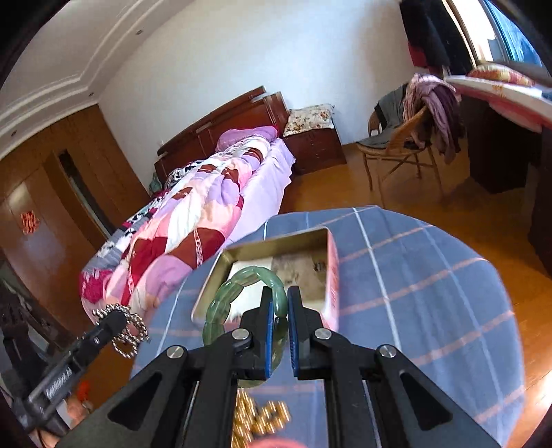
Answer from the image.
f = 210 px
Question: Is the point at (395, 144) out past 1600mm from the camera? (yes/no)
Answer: no

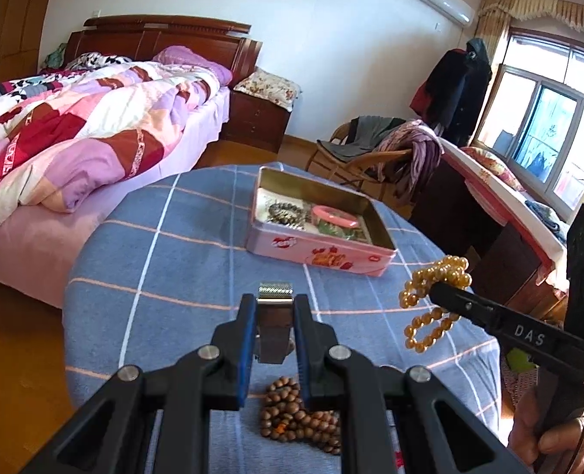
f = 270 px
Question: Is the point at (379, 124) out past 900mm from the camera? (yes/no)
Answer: yes

